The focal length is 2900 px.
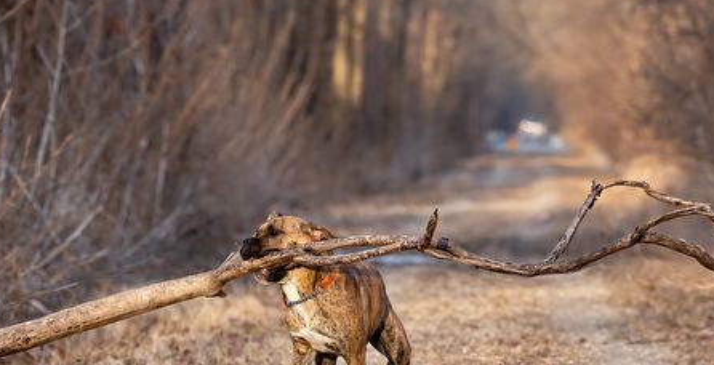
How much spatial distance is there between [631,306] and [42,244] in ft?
19.6

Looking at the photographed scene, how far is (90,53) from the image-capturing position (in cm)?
3096

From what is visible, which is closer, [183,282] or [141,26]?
[183,282]

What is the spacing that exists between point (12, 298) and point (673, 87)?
82.2 ft

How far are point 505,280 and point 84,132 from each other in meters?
6.44

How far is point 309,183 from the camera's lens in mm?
58590

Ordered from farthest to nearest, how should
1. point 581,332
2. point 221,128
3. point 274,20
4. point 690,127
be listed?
point 274,20 > point 690,127 > point 221,128 > point 581,332

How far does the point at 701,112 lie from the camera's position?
45.0 meters

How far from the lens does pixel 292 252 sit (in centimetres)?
1410

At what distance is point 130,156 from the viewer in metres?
33.5

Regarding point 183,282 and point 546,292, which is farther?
point 546,292

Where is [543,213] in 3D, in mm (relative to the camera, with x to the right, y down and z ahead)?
(3503, 587, 54529)

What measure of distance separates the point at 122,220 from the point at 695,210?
17522mm

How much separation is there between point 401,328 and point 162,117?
760 inches

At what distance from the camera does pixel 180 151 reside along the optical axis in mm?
36695

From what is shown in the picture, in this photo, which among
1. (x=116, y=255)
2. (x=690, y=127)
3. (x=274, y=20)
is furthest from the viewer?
(x=274, y=20)

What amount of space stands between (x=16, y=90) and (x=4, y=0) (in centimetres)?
92

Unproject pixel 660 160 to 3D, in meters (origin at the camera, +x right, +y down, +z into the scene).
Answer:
(5.86, -0.42, 56.08)

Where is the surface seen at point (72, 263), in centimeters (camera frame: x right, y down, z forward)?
(-265, 75, 2695)

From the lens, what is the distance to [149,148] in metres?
35.0

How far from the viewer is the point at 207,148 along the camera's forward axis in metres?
38.7

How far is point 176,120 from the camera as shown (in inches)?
1374

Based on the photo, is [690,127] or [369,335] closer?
[369,335]
